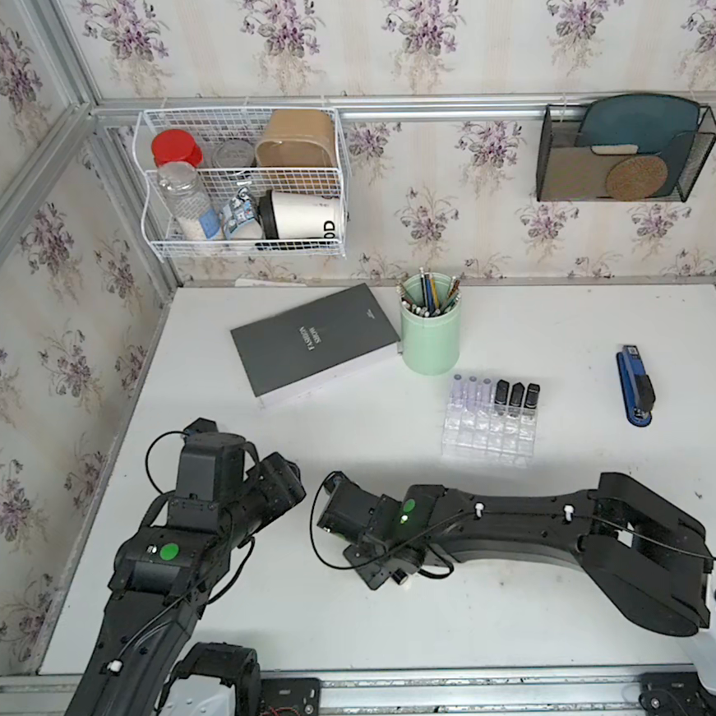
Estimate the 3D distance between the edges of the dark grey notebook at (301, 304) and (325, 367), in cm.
14.8
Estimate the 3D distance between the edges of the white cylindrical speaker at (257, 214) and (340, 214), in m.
0.13
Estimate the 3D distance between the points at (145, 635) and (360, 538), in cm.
24.4
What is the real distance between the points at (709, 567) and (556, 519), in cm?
14.6
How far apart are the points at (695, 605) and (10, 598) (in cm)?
85.5
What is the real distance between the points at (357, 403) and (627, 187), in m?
0.58
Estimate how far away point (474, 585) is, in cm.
84.9
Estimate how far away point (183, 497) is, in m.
0.57
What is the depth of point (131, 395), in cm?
110.4
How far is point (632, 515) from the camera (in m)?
0.55
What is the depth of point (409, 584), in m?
0.85
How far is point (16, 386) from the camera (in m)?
0.82
